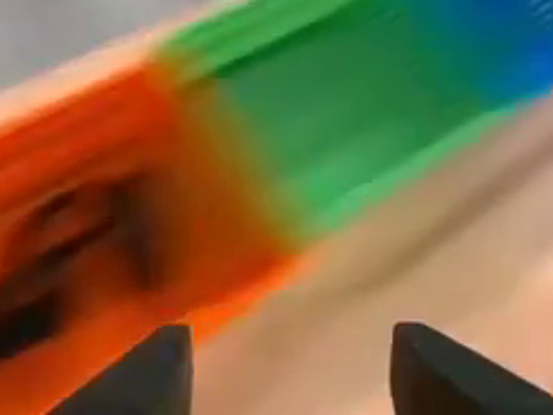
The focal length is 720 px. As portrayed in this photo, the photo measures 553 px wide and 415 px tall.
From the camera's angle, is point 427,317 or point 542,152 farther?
point 542,152

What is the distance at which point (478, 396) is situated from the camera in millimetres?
80

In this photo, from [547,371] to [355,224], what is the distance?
0.415ft

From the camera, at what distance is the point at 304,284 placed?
0.360 m

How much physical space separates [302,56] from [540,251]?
171 mm

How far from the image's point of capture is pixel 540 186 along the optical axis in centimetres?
42.7

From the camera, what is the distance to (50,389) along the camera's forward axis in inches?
11.86

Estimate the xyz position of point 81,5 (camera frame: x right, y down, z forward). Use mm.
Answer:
(-372, -384, 1368)

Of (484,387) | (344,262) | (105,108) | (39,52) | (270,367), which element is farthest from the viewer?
(39,52)

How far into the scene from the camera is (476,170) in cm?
41.7

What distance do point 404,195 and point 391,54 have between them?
8.5cm

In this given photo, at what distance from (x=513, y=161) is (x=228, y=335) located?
0.202m

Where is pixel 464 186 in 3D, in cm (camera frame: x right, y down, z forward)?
(10.5, -1.1, 41.1)

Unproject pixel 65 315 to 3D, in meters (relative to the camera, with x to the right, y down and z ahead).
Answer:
(-0.093, 0.048, 0.313)

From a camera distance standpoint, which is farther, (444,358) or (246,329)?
(246,329)

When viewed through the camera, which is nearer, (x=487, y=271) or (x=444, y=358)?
(x=444, y=358)

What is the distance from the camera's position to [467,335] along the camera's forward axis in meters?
0.376

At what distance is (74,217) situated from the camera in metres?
0.329

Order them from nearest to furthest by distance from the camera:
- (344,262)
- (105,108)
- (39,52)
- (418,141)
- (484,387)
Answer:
(484,387), (105,108), (344,262), (418,141), (39,52)

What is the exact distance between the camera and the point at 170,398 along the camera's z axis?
3.20 inches

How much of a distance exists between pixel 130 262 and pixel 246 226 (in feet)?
0.186

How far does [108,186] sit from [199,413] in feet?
0.372

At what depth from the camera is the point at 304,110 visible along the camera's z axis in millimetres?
393
